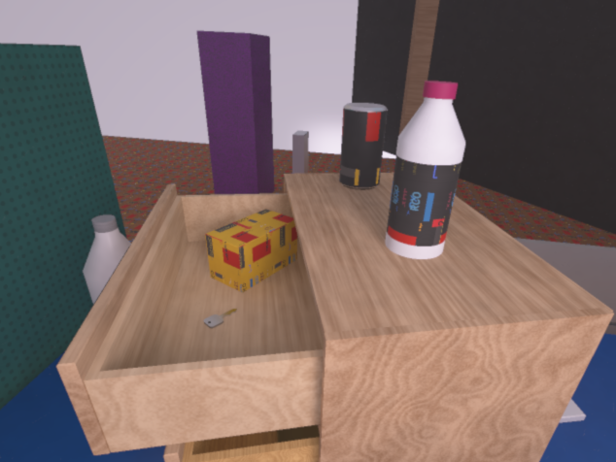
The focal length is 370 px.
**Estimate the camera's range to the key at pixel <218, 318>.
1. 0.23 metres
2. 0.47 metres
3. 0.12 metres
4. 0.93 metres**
2.

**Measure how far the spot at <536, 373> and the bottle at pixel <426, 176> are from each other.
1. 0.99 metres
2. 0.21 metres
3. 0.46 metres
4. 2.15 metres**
2.

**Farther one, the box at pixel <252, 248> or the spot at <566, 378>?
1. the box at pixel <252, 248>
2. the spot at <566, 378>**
1.

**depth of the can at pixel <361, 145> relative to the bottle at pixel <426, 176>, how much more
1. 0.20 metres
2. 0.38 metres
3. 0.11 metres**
1.

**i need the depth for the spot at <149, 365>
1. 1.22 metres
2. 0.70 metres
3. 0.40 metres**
3.

